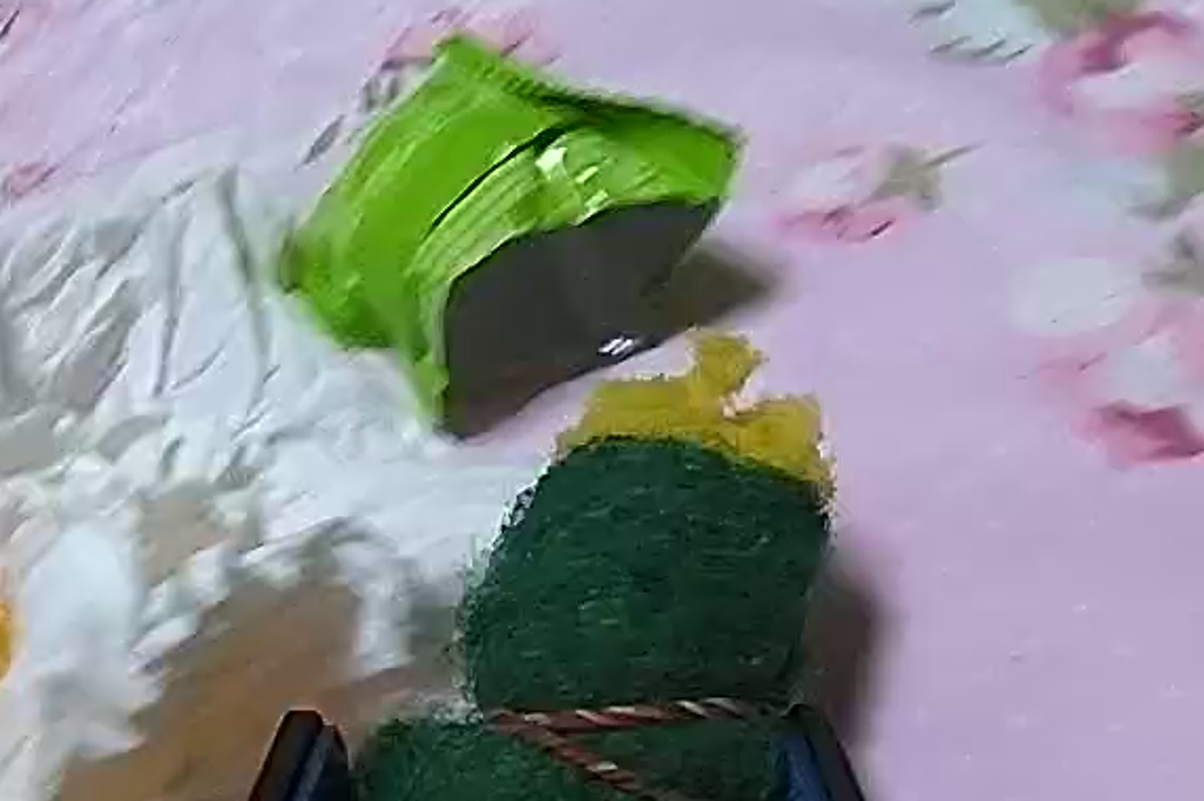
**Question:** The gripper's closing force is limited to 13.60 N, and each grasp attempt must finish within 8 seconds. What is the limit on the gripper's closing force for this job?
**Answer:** The gripper's closing force is limited to 13.60 N.

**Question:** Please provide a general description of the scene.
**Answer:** A bright green object with a dark grey face and a dark green fuzzy item with a mustard-yellow end rest on a pink floral surface. Crumpled white material and a brown area appear on the left. The dark tips of a gripper are visible at the bottom edge.

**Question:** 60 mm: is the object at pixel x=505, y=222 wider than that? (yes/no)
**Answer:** no

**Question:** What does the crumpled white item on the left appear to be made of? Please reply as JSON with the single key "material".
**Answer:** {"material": "thin plastic or fabric"}

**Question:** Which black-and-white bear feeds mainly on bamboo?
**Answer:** The giant panda.

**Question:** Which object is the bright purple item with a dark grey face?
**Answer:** The item with the dark grey face is bright green rather than purple.

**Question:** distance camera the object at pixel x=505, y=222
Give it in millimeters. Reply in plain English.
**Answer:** Maybe 154 mm.

